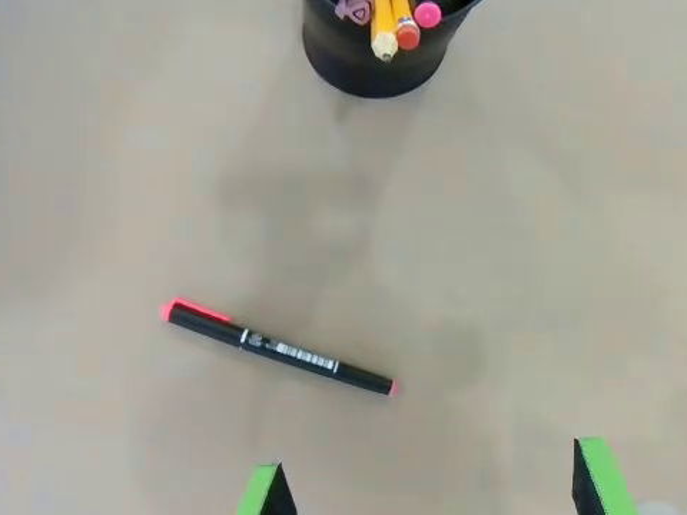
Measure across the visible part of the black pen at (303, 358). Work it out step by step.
Actual size: about 13.9 cm
Edges: (164, 306), (396, 394)
Apparent size = sqrt((396 - 164)^2 + (394 - 306)^2) = 248 px
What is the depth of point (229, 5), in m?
0.246
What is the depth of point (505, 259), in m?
0.294
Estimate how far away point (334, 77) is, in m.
0.252
